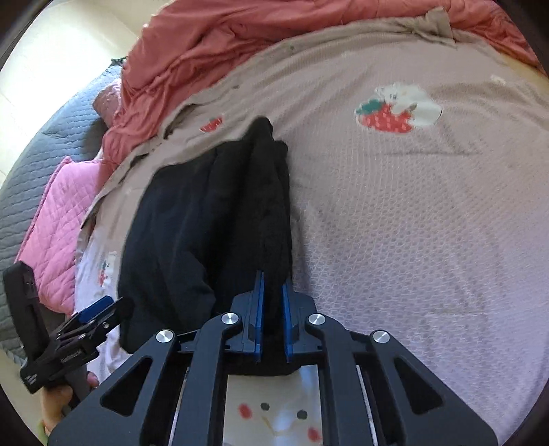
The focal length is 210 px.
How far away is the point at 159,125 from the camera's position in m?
0.474

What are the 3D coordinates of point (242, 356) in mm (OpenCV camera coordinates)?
(-11, 47, 64)

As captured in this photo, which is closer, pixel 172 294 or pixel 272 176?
pixel 172 294

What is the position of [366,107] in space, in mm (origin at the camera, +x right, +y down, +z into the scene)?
(103, -130, 190)

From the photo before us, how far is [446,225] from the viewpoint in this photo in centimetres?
10.9

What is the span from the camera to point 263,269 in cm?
12.9

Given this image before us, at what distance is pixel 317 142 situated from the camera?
0.203 meters

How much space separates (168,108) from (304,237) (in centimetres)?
54.1

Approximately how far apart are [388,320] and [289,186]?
0.436 feet

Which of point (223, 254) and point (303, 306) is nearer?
point (303, 306)

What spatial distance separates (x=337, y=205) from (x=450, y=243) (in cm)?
9.4

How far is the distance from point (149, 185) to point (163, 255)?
0.449ft

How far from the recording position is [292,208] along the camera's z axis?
0.184 m

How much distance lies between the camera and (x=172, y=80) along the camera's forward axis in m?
0.418

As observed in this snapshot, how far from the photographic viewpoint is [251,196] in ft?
0.533

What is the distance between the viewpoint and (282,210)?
15.2cm
